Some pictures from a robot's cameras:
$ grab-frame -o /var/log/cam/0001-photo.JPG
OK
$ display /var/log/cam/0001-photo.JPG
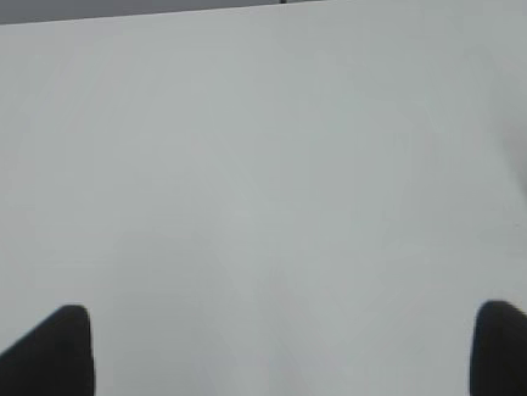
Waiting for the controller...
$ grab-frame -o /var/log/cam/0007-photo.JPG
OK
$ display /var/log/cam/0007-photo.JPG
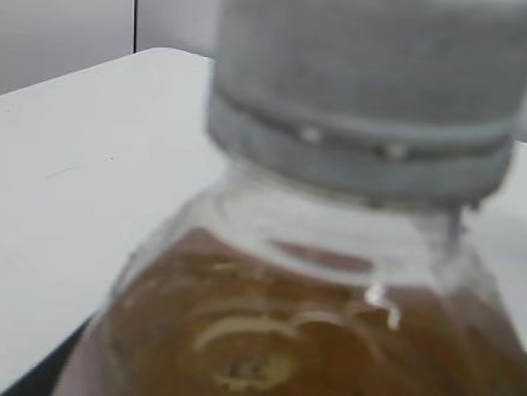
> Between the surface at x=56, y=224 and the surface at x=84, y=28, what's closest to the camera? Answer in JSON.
{"value": "surface at x=56, y=224"}
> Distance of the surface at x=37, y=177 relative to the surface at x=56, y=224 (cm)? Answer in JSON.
{"value_cm": 6.5}
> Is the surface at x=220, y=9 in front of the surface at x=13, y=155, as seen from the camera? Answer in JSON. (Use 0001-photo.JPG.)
{"value": false}
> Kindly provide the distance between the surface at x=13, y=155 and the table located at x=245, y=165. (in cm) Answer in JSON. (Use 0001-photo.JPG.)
{"value_cm": 19.4}
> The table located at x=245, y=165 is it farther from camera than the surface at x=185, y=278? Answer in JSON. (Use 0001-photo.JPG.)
{"value": true}
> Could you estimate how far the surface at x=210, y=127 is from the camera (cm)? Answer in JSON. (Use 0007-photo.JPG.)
{"value_cm": 54.7}
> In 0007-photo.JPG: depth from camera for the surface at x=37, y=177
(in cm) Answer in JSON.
{"value_cm": 43.6}
